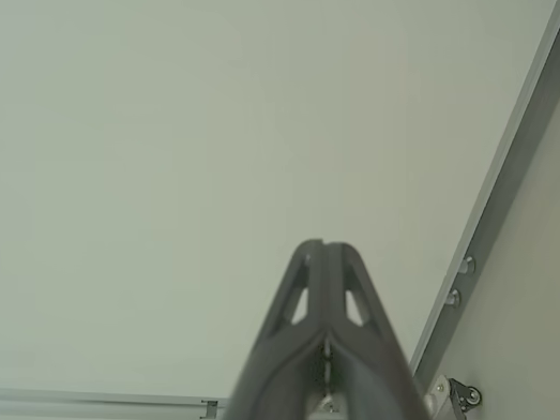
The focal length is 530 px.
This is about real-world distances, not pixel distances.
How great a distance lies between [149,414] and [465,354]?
64.0 cm

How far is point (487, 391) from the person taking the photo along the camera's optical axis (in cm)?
91.5

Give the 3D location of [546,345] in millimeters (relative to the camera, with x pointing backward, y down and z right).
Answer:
(-765, 205, 402)

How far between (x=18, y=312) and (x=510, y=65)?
92.4 centimetres

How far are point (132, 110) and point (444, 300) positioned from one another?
2.172 ft

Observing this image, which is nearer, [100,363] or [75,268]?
[75,268]

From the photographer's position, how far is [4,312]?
95.8cm

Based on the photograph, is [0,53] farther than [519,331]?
No

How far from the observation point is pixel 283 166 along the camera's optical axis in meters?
0.826

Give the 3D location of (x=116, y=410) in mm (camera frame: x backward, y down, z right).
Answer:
(-1055, 402, -327)

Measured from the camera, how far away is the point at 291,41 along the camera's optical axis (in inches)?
28.51

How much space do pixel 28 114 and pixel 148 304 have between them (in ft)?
1.273

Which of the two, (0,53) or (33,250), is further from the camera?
(33,250)

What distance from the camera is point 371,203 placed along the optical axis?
0.869 m

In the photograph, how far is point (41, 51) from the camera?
720 mm

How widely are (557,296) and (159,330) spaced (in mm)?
693

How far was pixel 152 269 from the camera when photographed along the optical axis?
0.921 m

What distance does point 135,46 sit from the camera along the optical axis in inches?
28.40

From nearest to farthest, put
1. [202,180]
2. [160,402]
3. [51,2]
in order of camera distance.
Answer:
[51,2] → [202,180] → [160,402]

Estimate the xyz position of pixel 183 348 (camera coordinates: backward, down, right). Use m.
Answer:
(-1.028, 0.272, -0.187)

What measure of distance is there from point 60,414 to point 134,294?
29.1 centimetres

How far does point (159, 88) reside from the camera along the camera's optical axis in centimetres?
75.3

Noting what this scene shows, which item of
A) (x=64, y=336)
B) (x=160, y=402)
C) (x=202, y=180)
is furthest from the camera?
(x=160, y=402)
